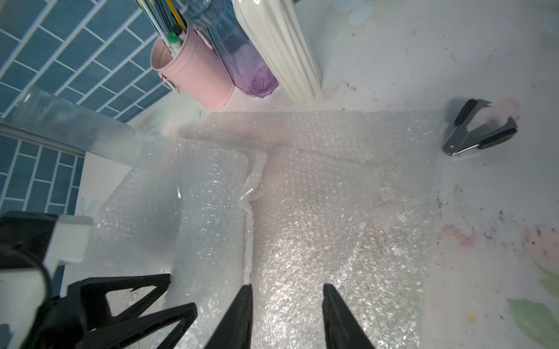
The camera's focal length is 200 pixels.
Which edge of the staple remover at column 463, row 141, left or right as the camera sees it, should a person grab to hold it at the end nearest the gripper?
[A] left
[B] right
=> A
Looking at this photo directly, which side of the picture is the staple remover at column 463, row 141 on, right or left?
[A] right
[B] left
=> A
